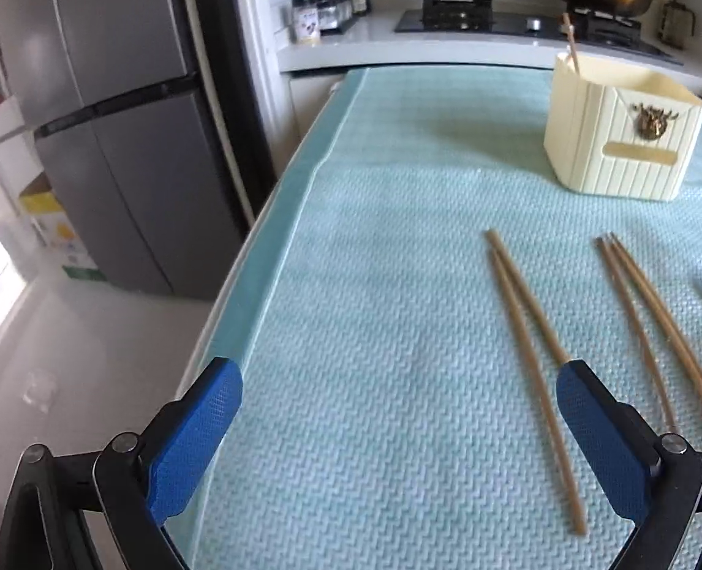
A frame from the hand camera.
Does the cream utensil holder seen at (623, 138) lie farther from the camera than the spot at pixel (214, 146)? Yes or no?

No.

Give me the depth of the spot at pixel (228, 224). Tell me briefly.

Looks like 101.5cm.

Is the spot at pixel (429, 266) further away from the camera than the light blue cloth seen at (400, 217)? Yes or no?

No.

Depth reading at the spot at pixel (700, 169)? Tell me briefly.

Close to 34.6cm.

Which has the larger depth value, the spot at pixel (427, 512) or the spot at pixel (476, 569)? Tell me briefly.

It's the spot at pixel (427, 512).

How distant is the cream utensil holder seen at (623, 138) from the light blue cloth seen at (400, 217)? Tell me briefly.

Roughly 24.0cm.

